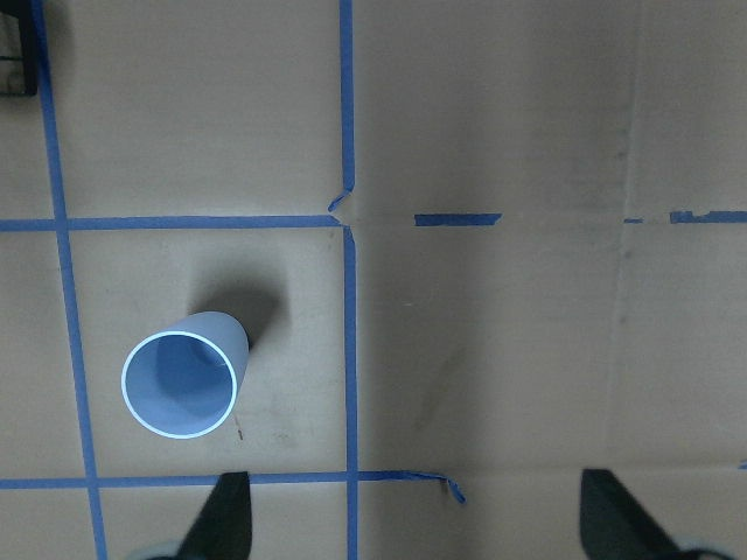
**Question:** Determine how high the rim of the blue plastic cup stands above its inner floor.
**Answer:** 101 millimetres

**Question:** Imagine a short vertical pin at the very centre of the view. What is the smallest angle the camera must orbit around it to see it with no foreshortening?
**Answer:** 78 deg

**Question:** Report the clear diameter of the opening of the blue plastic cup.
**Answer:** 74 millimetres

